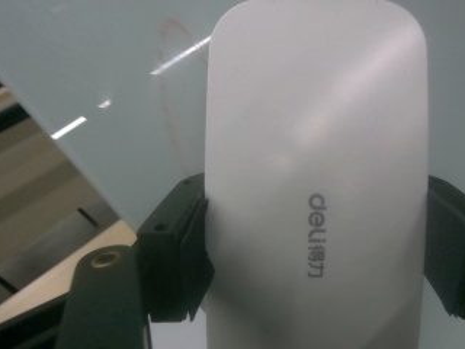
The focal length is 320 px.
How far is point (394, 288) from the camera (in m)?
0.09
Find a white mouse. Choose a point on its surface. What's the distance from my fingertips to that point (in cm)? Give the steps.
Where the fingertips would meet: pixel (306, 195), depth: about 11.4 cm
White mouse: pixel (316, 181), depth: about 8.3 cm
Ahead = object depth - fingertip depth = 8.3 - 11.4 = -3.1 cm
Right of the fingertips: about 0.0 cm
Down from the fingertips: about -0.6 cm
Distance = sqrt(ahead^2 + right^2 + down^2) = sqrt((-3.1)^2 + 0.0^2 + (-0.6)^2) = 3.2 cm
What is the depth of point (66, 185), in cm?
120.3
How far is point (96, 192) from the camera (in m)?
1.29
